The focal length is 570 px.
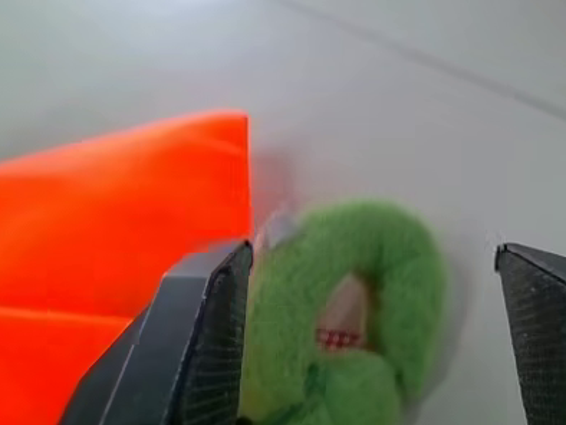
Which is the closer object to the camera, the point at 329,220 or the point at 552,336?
the point at 552,336

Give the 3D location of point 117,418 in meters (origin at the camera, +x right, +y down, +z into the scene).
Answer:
(-0.017, 0.022, 0.059)

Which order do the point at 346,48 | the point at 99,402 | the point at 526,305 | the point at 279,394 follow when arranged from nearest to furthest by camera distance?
the point at 99,402 < the point at 526,305 < the point at 279,394 < the point at 346,48

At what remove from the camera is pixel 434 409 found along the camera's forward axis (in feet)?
0.447

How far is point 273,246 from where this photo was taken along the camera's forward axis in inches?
5.52

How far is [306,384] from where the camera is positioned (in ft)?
0.424

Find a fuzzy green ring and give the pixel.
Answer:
(346, 316)

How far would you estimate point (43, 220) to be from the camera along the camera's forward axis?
156mm

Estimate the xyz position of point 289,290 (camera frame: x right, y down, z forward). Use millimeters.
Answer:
(2, 18, 133)

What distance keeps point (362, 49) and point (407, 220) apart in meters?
0.141

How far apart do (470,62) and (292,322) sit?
171mm

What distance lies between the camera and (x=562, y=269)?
80mm

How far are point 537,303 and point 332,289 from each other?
0.214 feet

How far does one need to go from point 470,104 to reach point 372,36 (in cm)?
7.6

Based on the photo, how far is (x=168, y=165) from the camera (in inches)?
6.85

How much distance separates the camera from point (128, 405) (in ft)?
0.198

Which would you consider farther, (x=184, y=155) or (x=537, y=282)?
(x=184, y=155)

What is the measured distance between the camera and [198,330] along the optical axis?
0.225 ft
